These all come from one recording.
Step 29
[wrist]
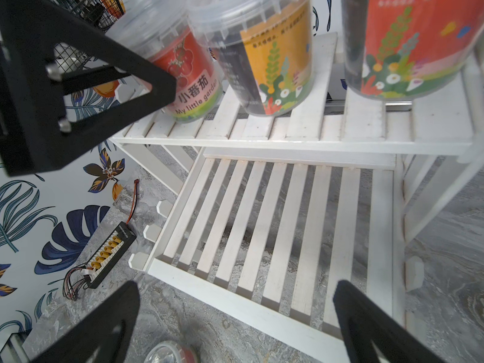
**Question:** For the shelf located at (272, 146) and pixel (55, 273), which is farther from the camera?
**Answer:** Pixel (55, 273).

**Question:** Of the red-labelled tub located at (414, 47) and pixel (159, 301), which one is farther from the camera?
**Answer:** Pixel (159, 301).

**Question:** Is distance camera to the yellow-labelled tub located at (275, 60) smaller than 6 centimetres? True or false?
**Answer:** False.

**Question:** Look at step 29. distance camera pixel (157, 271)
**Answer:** 27.2 centimetres.

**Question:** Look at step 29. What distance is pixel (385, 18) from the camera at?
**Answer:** 8.0 centimetres.

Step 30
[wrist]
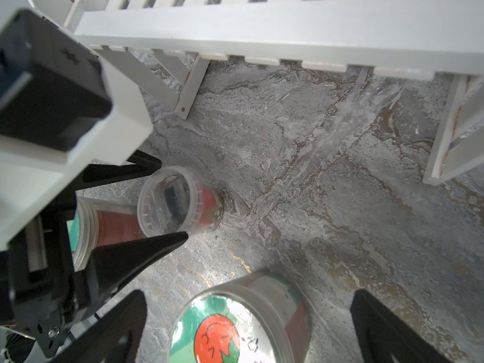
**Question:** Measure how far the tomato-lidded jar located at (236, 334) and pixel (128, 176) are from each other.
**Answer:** 17.0 centimetres.

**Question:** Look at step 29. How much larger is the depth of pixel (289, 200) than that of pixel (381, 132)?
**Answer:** 16.7 centimetres.

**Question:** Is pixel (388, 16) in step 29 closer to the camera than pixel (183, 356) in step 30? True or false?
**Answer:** True.

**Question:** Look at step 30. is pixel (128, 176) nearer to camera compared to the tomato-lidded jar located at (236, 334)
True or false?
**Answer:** False.

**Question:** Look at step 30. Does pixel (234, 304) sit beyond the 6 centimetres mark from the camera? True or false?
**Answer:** True.

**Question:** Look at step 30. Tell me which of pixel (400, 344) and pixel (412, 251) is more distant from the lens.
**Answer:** Pixel (412, 251).

